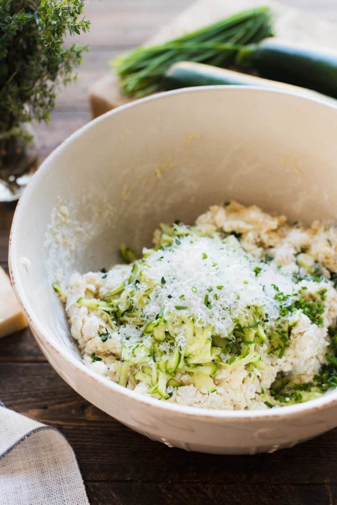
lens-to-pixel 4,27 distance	22 inches.
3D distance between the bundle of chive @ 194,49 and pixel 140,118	7 inches.
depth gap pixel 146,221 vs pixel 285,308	3 inches.
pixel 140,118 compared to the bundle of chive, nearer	Pixel 140,118.
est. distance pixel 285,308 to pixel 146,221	6 inches.
